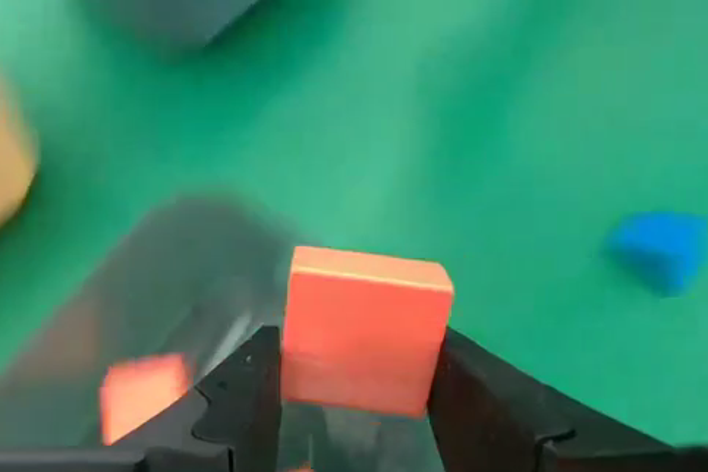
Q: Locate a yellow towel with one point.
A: not found
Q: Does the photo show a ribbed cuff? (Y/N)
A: N
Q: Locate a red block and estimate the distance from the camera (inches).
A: (364, 329), 4 inches
